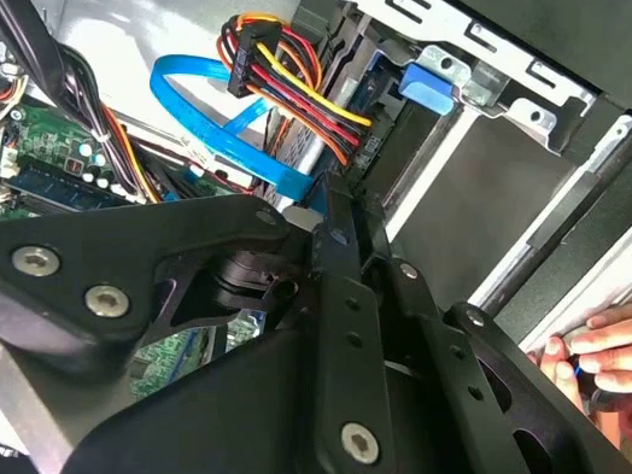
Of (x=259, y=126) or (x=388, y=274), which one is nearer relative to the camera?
(x=388, y=274)

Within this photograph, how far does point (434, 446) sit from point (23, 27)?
0.184m

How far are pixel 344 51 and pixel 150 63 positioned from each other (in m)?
0.151

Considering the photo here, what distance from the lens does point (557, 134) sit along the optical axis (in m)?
0.154

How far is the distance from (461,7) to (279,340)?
10.1 centimetres

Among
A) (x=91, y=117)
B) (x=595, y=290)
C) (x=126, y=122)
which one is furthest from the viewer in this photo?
(x=595, y=290)

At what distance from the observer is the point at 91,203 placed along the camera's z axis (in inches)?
11.65

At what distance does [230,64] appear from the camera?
16.1 centimetres

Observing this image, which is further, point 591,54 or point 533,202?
point 533,202

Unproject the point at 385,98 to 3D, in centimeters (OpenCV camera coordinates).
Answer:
(2.3, -4.5, 15.5)

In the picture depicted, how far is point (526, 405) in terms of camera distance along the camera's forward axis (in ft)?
0.341

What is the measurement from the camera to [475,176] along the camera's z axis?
0.819 ft

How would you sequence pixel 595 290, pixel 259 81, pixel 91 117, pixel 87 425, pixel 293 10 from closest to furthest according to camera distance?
pixel 87 425 < pixel 259 81 < pixel 91 117 < pixel 293 10 < pixel 595 290

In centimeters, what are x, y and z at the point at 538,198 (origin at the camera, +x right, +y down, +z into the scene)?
(9.0, -1.6, 19.3)

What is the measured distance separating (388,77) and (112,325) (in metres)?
0.117

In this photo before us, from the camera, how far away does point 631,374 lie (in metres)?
0.380

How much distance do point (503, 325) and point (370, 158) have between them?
8.2 cm

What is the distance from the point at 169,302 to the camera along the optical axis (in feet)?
0.328

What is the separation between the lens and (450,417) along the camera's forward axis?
0.264 ft

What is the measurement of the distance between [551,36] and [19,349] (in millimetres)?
142

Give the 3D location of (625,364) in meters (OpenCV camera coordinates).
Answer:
(0.247, 0.102, 0.380)

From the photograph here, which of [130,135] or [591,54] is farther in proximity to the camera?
[130,135]

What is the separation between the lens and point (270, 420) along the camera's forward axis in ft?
0.236
